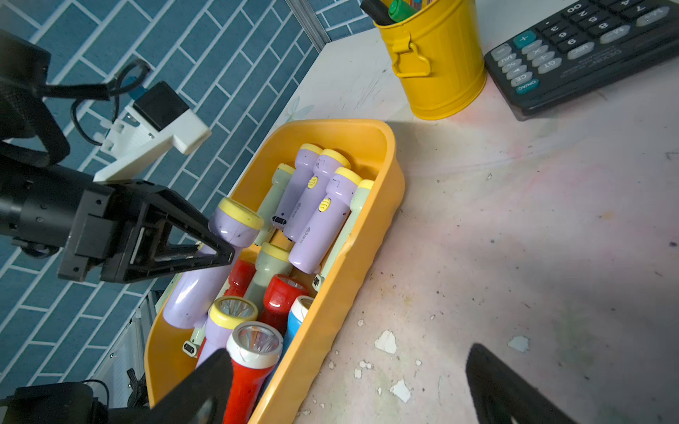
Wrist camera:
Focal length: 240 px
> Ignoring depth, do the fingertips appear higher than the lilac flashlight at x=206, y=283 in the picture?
No.
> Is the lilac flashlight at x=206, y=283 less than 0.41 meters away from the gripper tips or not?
yes
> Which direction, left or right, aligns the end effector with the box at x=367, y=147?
Right for the box at x=367, y=147.
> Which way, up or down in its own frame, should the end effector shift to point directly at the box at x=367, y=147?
To aim directly at the box at x=367, y=147, the end effector must shift, in its own frame, up.
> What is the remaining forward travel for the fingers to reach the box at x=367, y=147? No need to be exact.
Something like 23 centimeters.
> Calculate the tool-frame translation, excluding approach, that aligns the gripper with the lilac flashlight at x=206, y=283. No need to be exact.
It's 13 centimeters left and 7 centimeters down in the gripper's frame.
